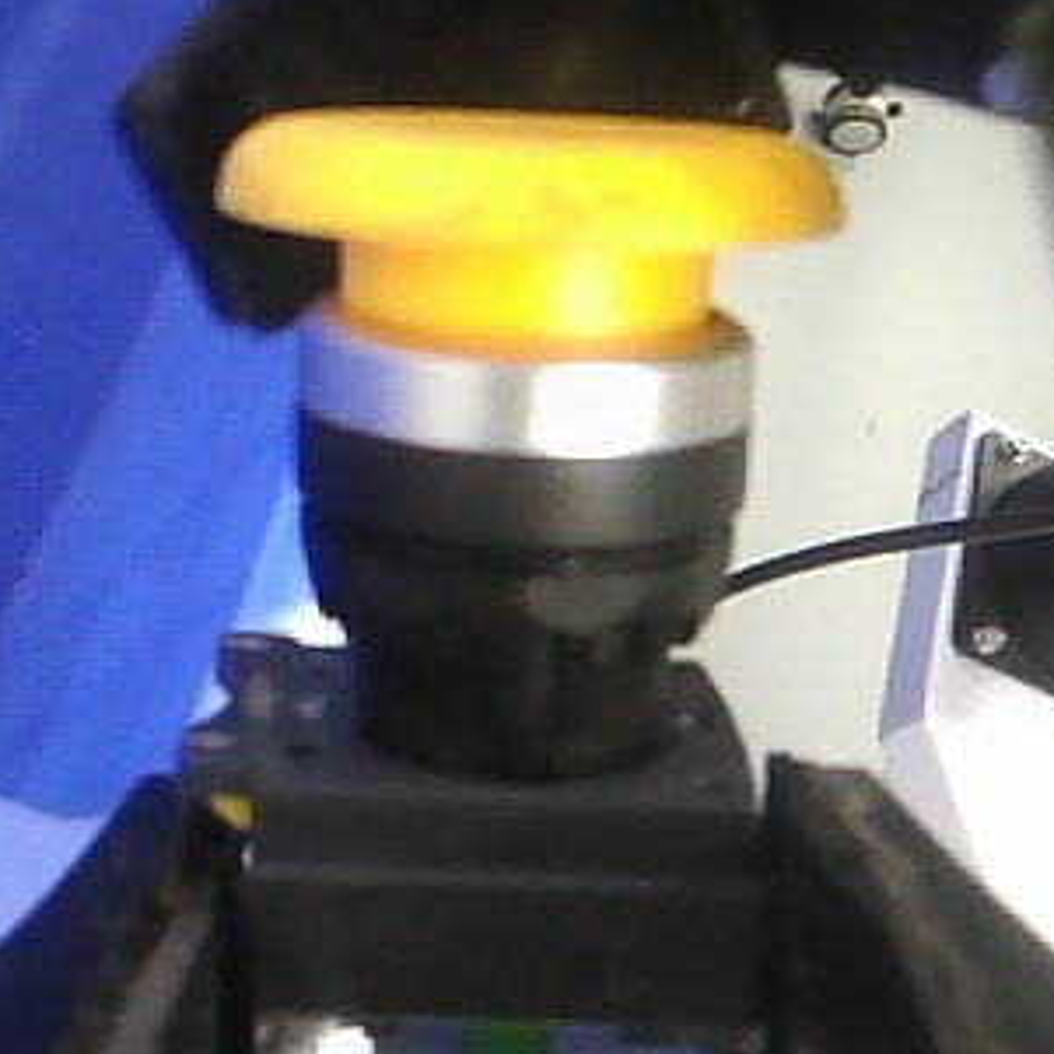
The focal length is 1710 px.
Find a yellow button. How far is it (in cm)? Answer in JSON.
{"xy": [502, 229], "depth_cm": 9.5}
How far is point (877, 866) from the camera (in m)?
0.10
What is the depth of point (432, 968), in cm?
10.7
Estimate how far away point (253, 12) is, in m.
0.13
